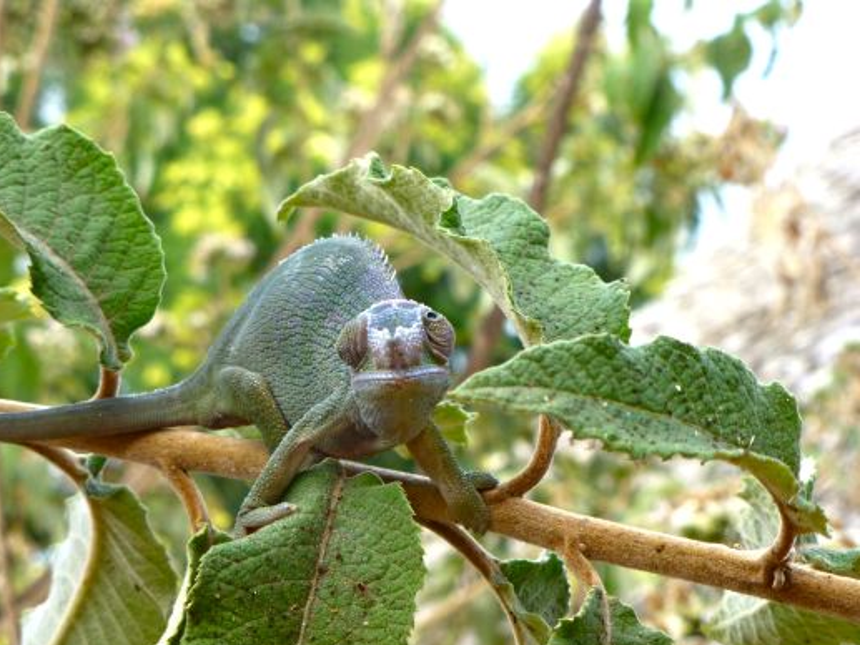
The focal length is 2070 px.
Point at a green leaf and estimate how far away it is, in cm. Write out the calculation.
Pixel: (478, 245)
Edges: (335, 172), (627, 328)
Span in pixels = sqrt((627 - 335)^2 + (328 - 172)^2) = 331 px
Physical span ≈ 6.7 cm
Depth = focal length * physical span / span in pixels = 2070 * 6.7 / 331 = 41.9 cm
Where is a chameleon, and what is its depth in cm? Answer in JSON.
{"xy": [286, 381], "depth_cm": 44.2}
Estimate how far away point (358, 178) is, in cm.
41.8
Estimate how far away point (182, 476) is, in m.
0.439
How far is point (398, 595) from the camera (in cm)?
38.9
